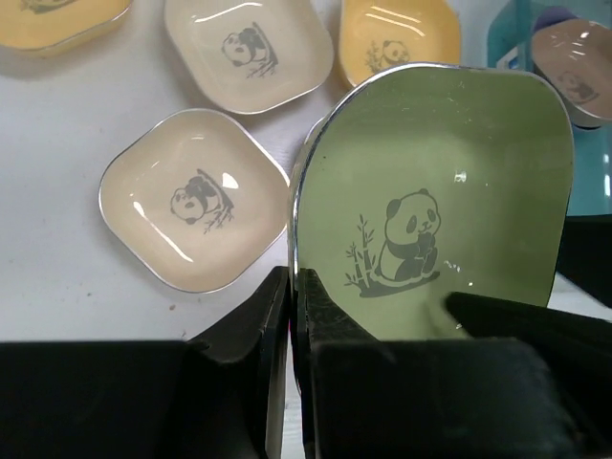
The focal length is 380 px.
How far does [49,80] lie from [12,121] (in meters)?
0.047

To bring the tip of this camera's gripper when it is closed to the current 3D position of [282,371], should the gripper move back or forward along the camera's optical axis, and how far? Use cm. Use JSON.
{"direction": "back", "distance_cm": 3.9}

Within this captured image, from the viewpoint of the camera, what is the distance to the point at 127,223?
333 millimetres

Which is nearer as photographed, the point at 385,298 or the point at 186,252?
the point at 385,298

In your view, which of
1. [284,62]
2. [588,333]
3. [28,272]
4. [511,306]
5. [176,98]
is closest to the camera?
[588,333]

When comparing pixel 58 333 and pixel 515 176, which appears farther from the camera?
pixel 58 333

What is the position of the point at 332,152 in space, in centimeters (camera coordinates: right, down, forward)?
(1.0, -3.3, 15.2)

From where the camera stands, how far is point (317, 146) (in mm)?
148

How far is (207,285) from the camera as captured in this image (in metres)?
0.342

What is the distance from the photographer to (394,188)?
0.166m

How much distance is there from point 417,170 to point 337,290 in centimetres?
6.5

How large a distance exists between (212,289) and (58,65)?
24.3 cm

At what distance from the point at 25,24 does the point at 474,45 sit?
18.79 inches

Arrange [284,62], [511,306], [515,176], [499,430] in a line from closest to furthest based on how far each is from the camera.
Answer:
1. [499,430]
2. [511,306]
3. [515,176]
4. [284,62]

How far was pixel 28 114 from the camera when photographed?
32.1 cm

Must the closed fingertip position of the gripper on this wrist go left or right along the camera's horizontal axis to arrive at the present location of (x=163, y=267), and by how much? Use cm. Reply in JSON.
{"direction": "left", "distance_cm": 12.6}

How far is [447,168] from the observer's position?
0.174 m

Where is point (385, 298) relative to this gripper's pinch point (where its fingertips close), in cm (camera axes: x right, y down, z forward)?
(4.3, 1.4, 2.8)

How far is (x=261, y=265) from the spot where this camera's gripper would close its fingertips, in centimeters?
21.8

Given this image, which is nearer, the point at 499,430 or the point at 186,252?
the point at 499,430

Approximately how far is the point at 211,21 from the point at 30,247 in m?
0.270

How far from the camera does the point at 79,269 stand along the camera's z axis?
321 millimetres

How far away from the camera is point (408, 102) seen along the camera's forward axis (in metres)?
0.151

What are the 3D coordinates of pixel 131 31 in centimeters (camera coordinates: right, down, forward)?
(-16.8, -19.3, 35.1)

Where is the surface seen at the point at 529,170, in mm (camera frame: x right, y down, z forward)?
(106, -31, 178)

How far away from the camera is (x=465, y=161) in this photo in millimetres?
178

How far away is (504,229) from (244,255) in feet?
0.768
